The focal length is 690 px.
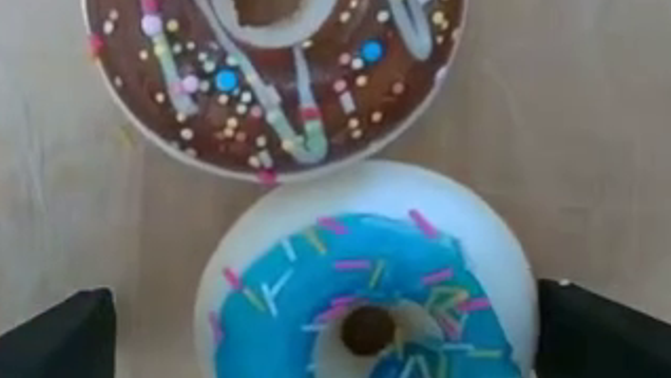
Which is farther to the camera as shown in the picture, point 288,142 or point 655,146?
point 655,146

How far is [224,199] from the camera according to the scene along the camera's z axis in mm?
106

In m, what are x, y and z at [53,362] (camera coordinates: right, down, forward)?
(-0.033, 0.020, 0.077)

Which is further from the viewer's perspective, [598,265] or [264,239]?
[598,265]

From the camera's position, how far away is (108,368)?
97 mm

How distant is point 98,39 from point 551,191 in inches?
2.83

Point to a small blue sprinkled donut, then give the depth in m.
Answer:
(368,349), 0.103 m

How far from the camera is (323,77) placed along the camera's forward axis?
8.6 cm

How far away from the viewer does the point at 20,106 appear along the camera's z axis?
0.325ft

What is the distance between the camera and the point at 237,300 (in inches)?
3.61

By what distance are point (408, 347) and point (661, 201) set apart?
48 mm

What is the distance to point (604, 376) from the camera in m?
0.092

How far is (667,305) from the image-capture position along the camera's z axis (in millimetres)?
118

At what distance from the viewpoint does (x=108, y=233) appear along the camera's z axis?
0.105 m

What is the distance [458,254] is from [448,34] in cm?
2.8

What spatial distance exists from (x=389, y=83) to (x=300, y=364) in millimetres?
39

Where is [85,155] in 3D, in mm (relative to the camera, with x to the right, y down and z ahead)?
(-39, -5, 102)
